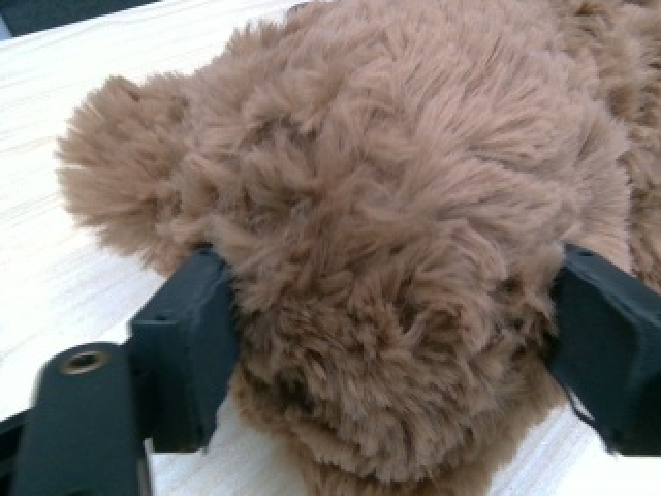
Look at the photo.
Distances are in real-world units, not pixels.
Q: Give me the direct distance from the spot at (x=281, y=261) to the spot at (x=302, y=244).
A: 0.5cm
Q: So how far away from us is the spot at (x=589, y=300) in this picture?
[1] 31.1cm
[2] 7.9cm
[3] 15.6cm
[4] 61.7cm
A: [2] 7.9cm
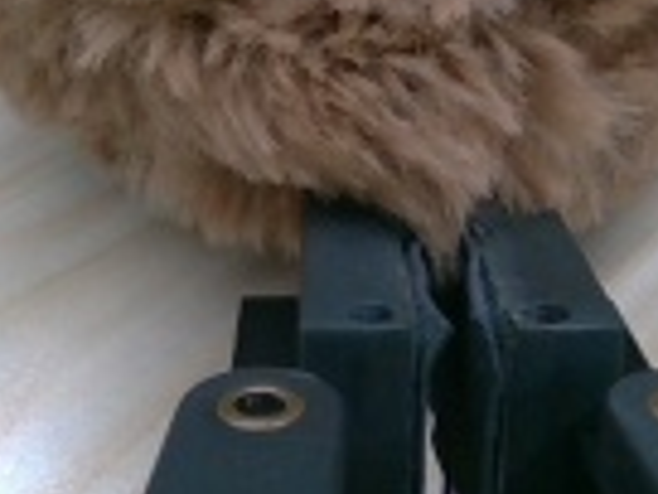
Q: Give me the direct distance from the spot at (x=287, y=472) to the spot at (x=423, y=428).
[1] 7.6cm
[2] 3.7cm
[3] 15.5cm
[4] 1.8cm
A: [4] 1.8cm
Q: So how far away from us is the spot at (x=573, y=118) in this picture?
[1] 9.9cm
[2] 78.2cm
[3] 39.2cm
[4] 19.7cm
A: [1] 9.9cm
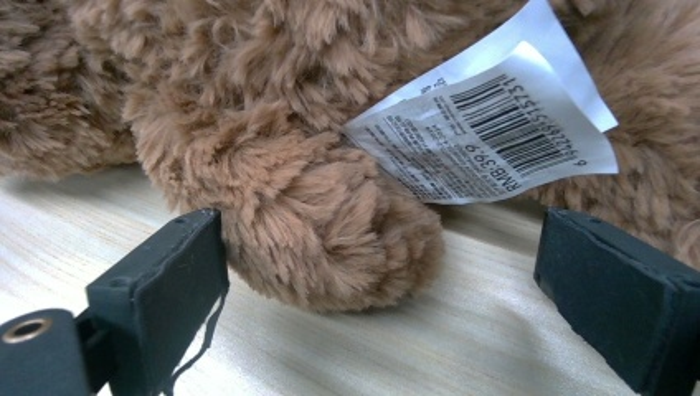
Q: Give me the direct distance from the spot at (x=496, y=137) to the spot at (x=517, y=240).
[1] 12.1cm
[2] 5.8cm
[3] 25.2cm
A: [2] 5.8cm
Q: So how far away from us is the spot at (x=496, y=137) in this picture?
[1] 4.7cm
[2] 2.0cm
[3] 7.3cm
[4] 3.0cm
A: [3] 7.3cm
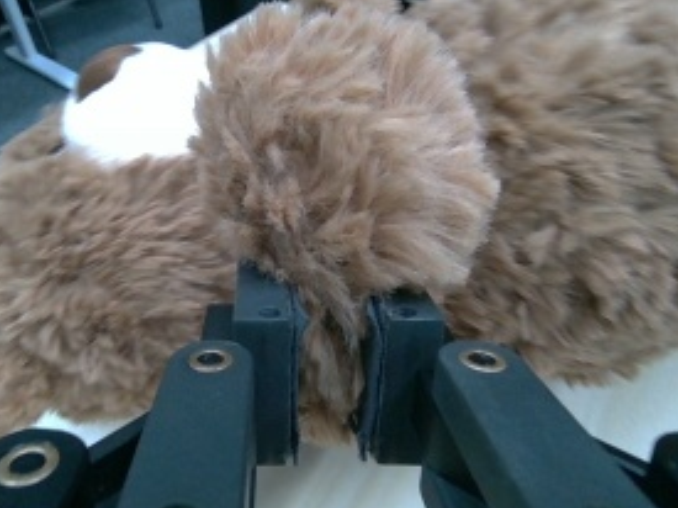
Q: Give me the direct distance from the spot at (x=395, y=422) to the spot at (x=405, y=154).
[1] 4.8cm
[2] 9.5cm
A: [1] 4.8cm
Q: So how far away from us is the spot at (x=395, y=422) in this picture?
[1] 8.9cm
[2] 5.2cm
A: [1] 8.9cm
